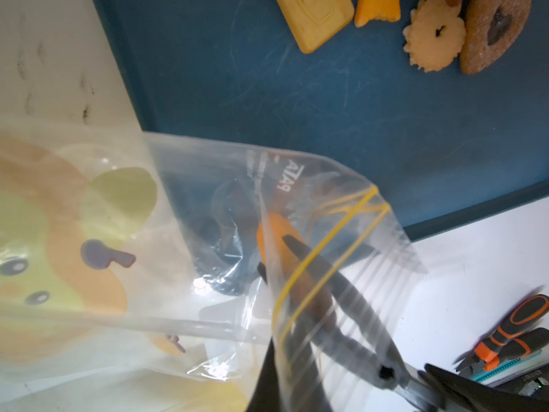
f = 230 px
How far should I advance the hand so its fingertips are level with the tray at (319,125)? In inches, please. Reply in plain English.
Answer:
That'd be 3.9 inches.
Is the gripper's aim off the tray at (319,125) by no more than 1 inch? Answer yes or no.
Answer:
no
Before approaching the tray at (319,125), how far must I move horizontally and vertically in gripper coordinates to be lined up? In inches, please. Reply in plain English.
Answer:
You'd move 0.8 inches to the right and 2.5 inches up.
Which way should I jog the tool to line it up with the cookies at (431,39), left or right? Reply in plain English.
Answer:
Easy: right.
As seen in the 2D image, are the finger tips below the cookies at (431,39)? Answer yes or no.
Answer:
Yes.
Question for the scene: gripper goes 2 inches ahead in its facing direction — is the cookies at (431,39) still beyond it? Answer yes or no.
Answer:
yes
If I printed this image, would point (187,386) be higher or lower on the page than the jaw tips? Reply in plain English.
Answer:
In the image, point (187,386) appears lower than the jaw tips.
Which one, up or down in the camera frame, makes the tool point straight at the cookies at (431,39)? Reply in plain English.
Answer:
Direction: up.
